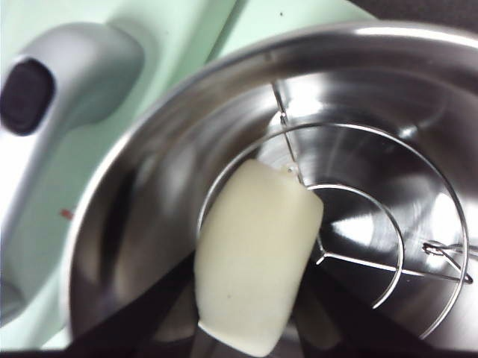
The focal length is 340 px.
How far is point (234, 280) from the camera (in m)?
0.092
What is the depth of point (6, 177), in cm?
10.6
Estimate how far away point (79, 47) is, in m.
0.099
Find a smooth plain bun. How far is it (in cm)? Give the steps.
Pixel: (258, 262)
Edges: (220, 341), (281, 166)
Size in the image = sqrt((281 - 220)^2 + (341 - 166)^2) = 185 px
Actual size ≈ 5.3 cm
Distance from the camera = focal length * actual size / size in the image = 340 * 5.3 / 185 = 9.7 cm
